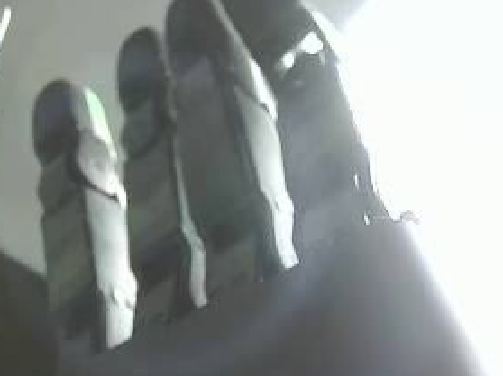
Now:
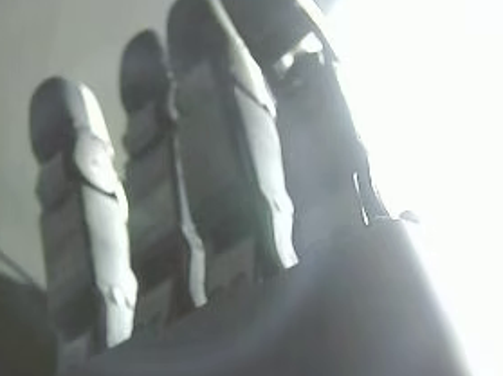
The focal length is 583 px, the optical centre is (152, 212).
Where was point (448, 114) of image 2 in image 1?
[441, 139]
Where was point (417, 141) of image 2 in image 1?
[406, 160]
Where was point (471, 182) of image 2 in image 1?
[446, 210]
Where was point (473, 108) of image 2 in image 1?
[465, 138]
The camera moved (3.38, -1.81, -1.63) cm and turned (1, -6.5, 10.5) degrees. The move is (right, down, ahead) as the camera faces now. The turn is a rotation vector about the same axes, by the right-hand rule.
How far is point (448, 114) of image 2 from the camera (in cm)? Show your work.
In image 1: (441, 139)
Lens distortion: small
With the camera's turn undone = (441, 139) rotated by (-1, 6.5, -10.5) degrees = (508, 84)
Parallax in x = 508 − 448 = 60 px
Pixels from centre = 508 − 152 = 356 px
Depth = (focal length × move right − pixels from centre × move ahead) / parallax = (583 × 3.38 − 356 × (-1.63)) / 60 = (1970.54 − (-580.28)) / 60 = 2550.82 / 60 = 42.5 cm
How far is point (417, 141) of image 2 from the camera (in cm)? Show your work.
In image 1: (406, 160)
Lens distortion: small
With the camera's turn undone = (406, 160) rotated by (-1, 6.5, -10.5) degrees = (474, 113)
Parallax in x = 474 − 417 = 57 px
Pixels from centre = 474 − 152 = 322 px
Depth = (focal length × move right − pixels from centre × move ahead) / parallax = (583 × 3.38 − 322 × (-1.63)) / 57 = (1970.54 − (-524.86)) / 57 = 2495.4 / 57 = 43.8 cm
